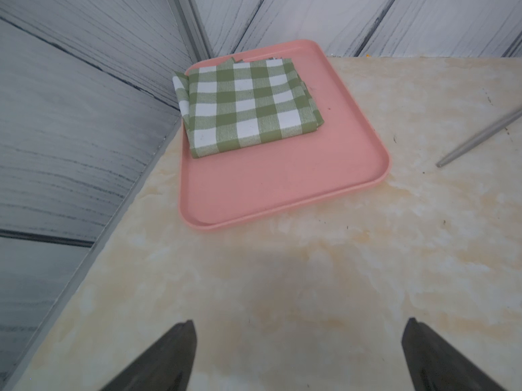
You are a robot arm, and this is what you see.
Identify whether the pink tray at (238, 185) is left or right of the gripper in the image.
=> Left
What is the forward (approach-axis) distance from the jaw tips to the pink tray? A rough figure will do.
=> 16 cm
